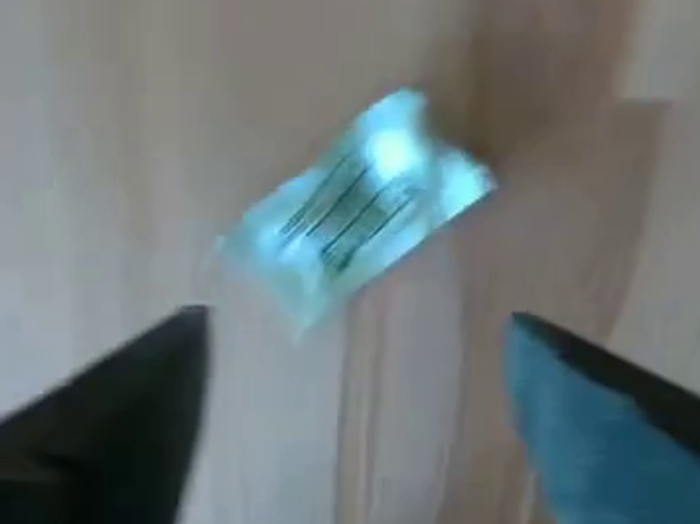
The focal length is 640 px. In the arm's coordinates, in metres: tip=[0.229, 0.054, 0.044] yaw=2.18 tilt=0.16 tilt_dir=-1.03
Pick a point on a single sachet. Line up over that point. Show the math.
Single sachet: at (355, 209)
Spot straight below the gripper: (384, 244)
Error right in the image: about -0.007 m
Error up in the image: about 0.010 m
Image right, in the arm's axes = (cos(yaw), sin(yaw)) = (cos(2.18), sin(2.18)) = (-0.572, 0.820)
Image up, in the arm's axes = (-sin(yaw), cos(yaw)) = (-0.820, -0.572)
Move = error right * image right + error up * image up = -0.007 * (-0.572, 0.820) + 0.010 * (-0.820, -0.572) = (-0.004, -0.011) m
New position = tip + move = (0.229, 0.054) + (-0.004, -0.011) = (0.225, 0.043) m
Distance to move = sqrt((-0.004)^2 + (-0.011)^2) = 0.012 m
Lined up already (within 0.02 m)? 0.012 < 0.02, so yes
